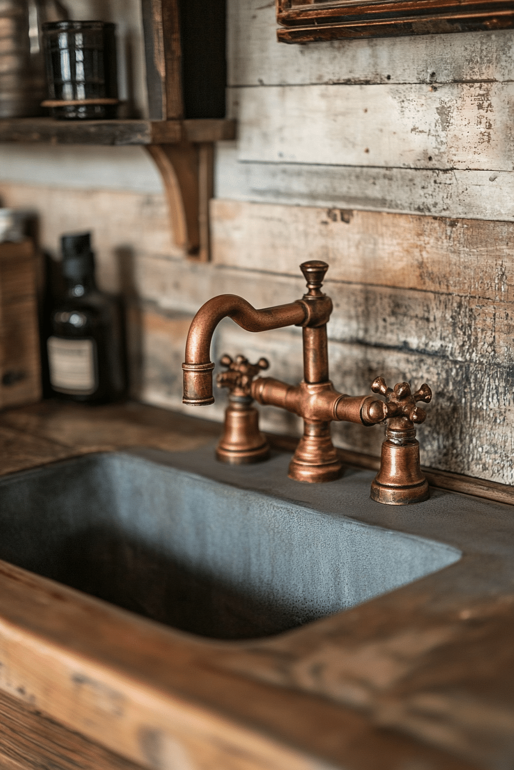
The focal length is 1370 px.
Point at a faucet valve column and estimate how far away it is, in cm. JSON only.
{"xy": [399, 445], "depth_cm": 131.7}
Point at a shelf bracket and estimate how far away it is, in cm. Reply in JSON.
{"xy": [188, 192], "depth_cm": 155.5}
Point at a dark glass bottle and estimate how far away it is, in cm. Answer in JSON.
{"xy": [85, 333], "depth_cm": 167.7}
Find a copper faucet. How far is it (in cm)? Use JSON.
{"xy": [276, 392], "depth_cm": 141.1}
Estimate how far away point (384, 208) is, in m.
1.41
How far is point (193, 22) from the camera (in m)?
1.48
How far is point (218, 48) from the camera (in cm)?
151.0
